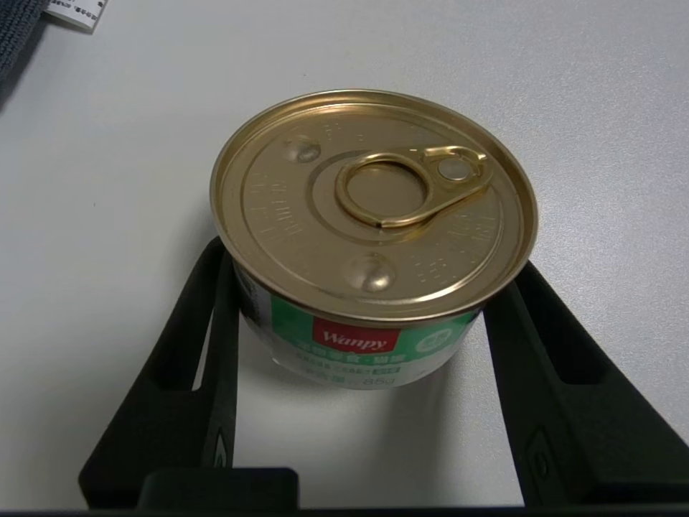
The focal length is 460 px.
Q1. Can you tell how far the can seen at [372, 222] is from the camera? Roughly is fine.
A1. 10 cm.

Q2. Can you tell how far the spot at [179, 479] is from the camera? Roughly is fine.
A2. 6 cm.

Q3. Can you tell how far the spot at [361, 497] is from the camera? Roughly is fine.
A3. 15 cm.

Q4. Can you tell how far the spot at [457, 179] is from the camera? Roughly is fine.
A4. 11 cm.

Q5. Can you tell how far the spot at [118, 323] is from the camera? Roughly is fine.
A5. 16 cm.

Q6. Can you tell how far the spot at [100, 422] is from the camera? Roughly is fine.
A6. 15 cm.

